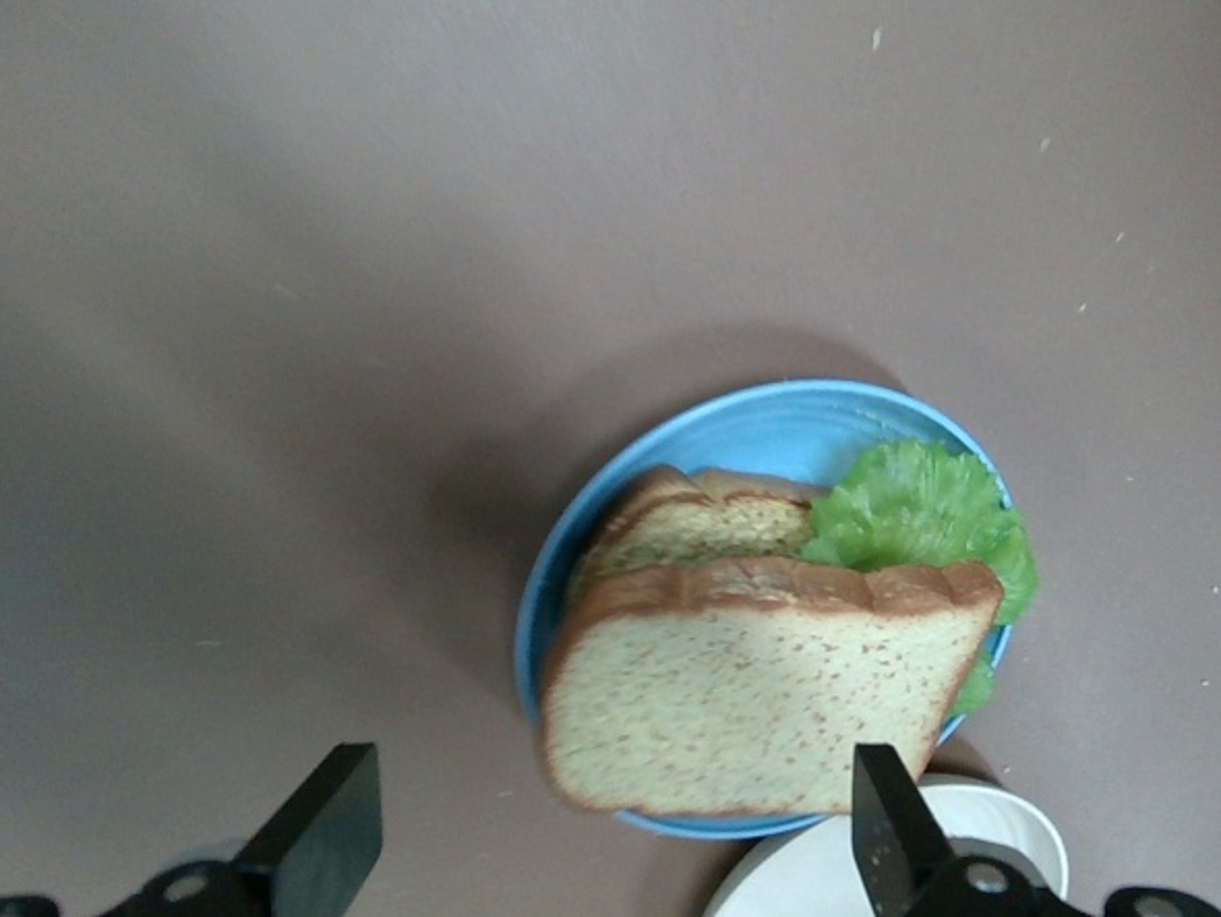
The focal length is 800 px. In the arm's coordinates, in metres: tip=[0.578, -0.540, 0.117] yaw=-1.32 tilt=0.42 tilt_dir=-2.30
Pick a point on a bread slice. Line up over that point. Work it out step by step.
Bread slice: pixel (719, 686)
Where the gripper would land: (557, 524)
Error right in the image ≈ 0.041 m
Error up in the image ≈ -0.039 m
Image right, in the arm's axes = (cos(yaw), sin(yaw)) = (cos(-1.32), sin(-1.32)) = (0.248, -0.969)
Image up, in the arm's axes = (-sin(yaw), cos(yaw)) = (0.969, 0.248)
Move = error right · image right + error up · image up = 0.041 · (0.248, -0.969) + (-0.039) · (0.969, 0.248) = (-0.028, -0.049) m
New position = tip + move = (0.578, -0.540) + (-0.028, -0.049) = (0.550, -0.589) m
Distance to move = √((-0.028)² + (-0.049)²) = 0.056 m
Lined up before moving (within 0.02 m)? 0.056 ≥ 0.02, so no
